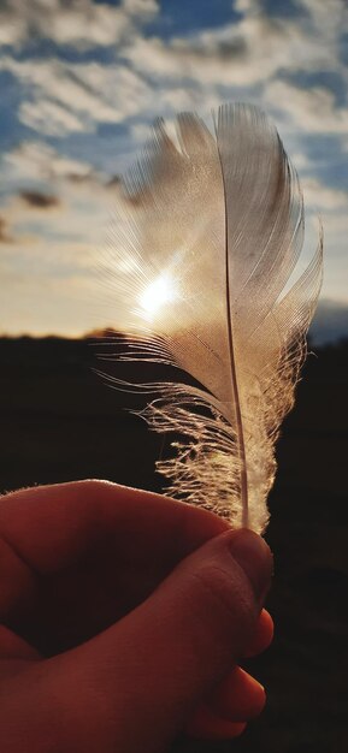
Q1. Okay, and how long is the feather at x=216, y=300?
(A) 0.065 metres (B) 0.095 metres
A1. (B)

Q2. Hey, how wide's the feather at x=216, y=300?
(A) 0.046 metres (B) 0.071 metres
A2. (A)

Q3. How far does the camera sit from the feather at x=216, y=300?
(A) 0.222 metres (B) 0.656 metres (C) 0.382 metres (D) 1.128 metres
A3. (A)

